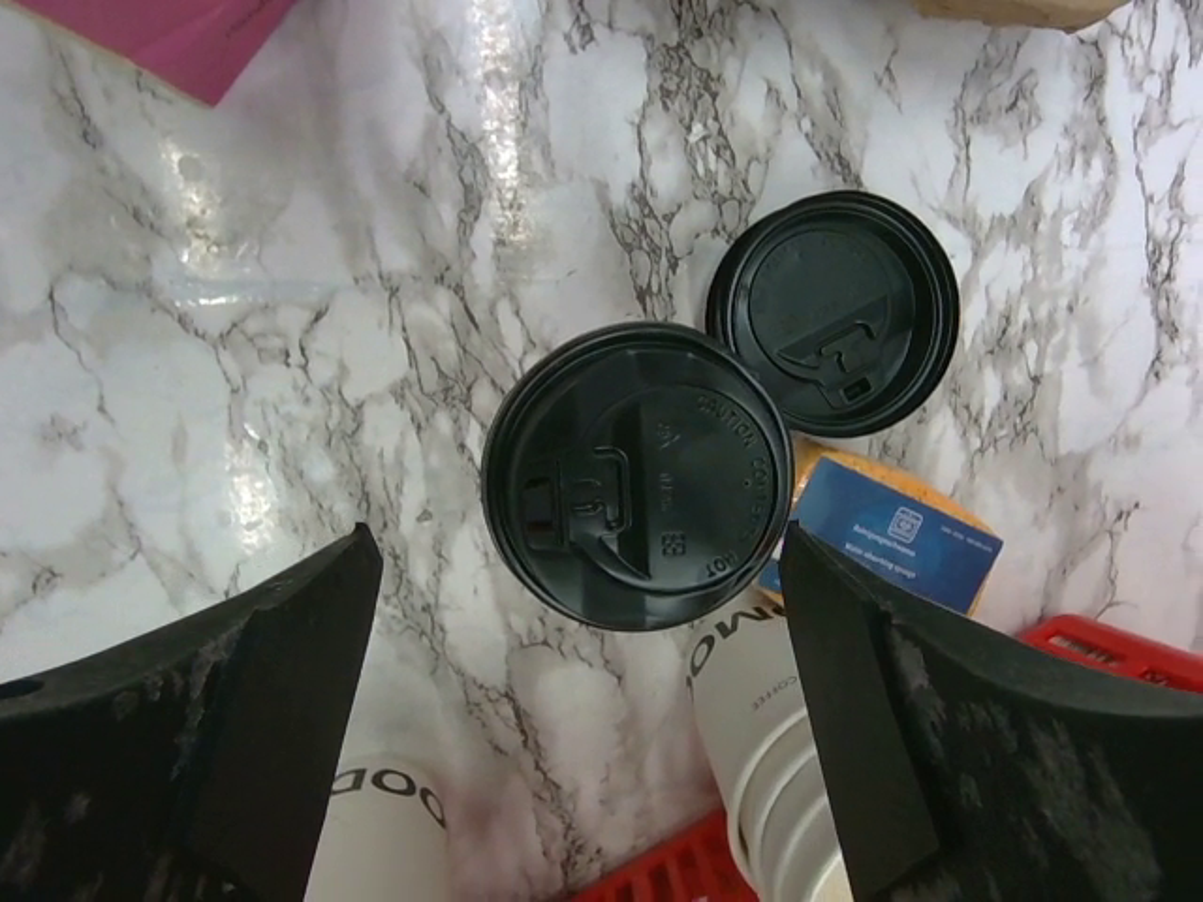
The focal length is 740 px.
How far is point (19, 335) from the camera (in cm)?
27.5
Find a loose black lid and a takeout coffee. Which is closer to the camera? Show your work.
Loose black lid: pixel (833, 309), depth ~ 29.2 cm
Takeout coffee: pixel (640, 476), depth ~ 20.3 cm
Depths: 20.3 < 29.2
Answer: takeout coffee
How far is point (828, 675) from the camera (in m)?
0.119
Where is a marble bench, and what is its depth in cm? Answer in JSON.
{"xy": [282, 282], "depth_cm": 28.7}
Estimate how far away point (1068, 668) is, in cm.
8.1
